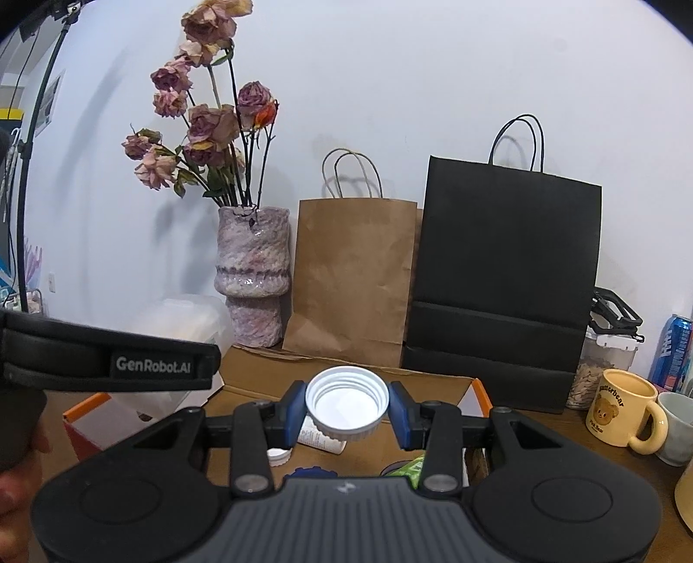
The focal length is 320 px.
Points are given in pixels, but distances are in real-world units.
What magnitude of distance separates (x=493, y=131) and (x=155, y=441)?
0.580 metres

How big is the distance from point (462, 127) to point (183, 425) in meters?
0.561

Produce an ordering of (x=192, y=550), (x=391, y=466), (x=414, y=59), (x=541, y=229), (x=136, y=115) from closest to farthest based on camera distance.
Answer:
(x=192, y=550) → (x=391, y=466) → (x=541, y=229) → (x=414, y=59) → (x=136, y=115)

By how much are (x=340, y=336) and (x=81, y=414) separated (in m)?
0.390

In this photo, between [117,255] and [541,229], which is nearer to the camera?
[541,229]

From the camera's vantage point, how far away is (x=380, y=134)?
0.499 metres

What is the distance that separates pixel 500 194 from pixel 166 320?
15.80 inches

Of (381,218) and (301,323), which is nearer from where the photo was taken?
(381,218)

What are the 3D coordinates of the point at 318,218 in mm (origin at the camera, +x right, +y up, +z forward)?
(-50, 158, 522)

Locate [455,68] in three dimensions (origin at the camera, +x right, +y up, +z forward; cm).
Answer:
(19.1, 43.5, 42.7)

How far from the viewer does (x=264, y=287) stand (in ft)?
1.673

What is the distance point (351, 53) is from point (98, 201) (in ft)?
3.012

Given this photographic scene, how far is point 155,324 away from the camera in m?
0.176

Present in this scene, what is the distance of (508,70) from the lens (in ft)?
1.301

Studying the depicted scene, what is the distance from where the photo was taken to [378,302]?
1.596ft

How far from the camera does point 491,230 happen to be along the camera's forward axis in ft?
1.255

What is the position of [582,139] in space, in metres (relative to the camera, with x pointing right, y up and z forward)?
(0.406, 0.301, 0.384)

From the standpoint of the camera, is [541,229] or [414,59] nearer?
[541,229]

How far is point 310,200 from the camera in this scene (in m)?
0.529

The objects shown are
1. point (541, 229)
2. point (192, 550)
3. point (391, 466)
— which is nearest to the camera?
point (192, 550)

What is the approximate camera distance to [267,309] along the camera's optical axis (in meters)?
0.542

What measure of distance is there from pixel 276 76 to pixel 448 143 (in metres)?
0.387

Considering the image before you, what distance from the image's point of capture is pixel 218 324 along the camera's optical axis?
7.88 inches
